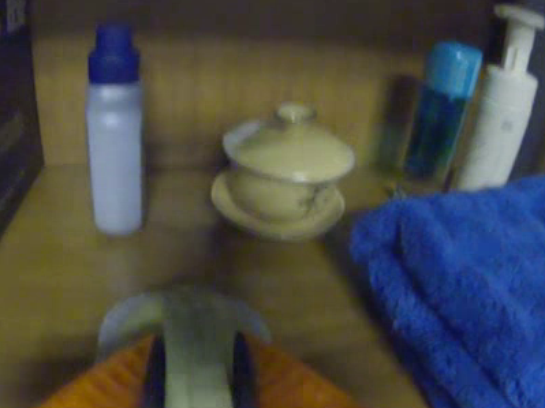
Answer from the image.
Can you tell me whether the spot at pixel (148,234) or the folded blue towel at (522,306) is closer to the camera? The folded blue towel at (522,306) is closer.
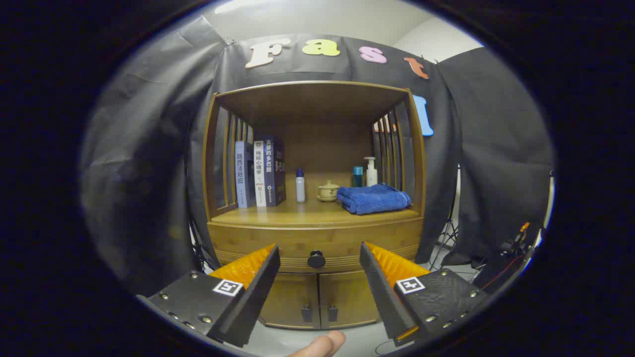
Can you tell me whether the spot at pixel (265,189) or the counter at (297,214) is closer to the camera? The counter at (297,214) is closer.
